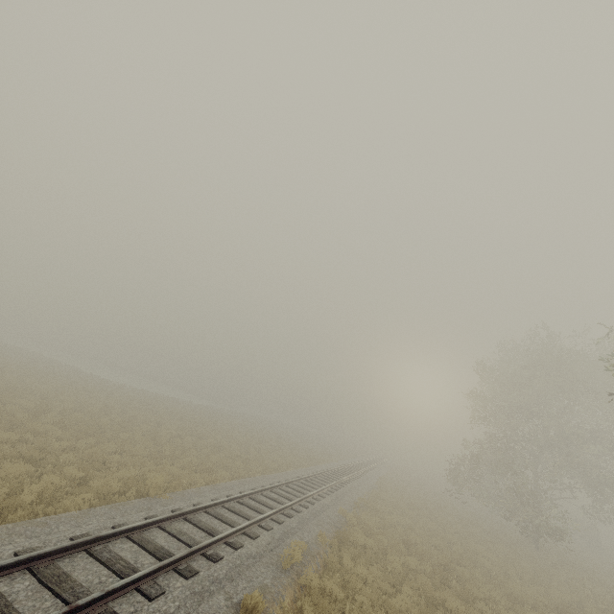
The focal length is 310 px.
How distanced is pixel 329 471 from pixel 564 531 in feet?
54.2

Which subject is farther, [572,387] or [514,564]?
[572,387]

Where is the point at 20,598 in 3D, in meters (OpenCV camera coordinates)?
(-4.62, 4.70, 4.95)

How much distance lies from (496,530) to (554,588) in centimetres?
1011

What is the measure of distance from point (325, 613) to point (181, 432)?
18.3 meters

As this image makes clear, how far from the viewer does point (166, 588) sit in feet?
20.5

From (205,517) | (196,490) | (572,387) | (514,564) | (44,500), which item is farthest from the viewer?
(572,387)

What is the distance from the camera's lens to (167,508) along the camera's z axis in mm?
9680

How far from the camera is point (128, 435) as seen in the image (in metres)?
17.0

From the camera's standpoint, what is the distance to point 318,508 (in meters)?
14.9

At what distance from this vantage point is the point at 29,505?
8062 millimetres

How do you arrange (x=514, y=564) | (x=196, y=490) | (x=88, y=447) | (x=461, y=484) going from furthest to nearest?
(x=461, y=484) → (x=514, y=564) → (x=88, y=447) → (x=196, y=490)

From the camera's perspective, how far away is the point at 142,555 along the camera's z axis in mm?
6996

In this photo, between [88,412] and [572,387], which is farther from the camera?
[572,387]

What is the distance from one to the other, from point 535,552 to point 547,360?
14503mm

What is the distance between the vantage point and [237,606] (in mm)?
6645

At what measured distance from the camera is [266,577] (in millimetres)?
8078

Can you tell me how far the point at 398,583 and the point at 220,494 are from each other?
7.27m

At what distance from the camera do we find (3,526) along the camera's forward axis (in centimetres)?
675
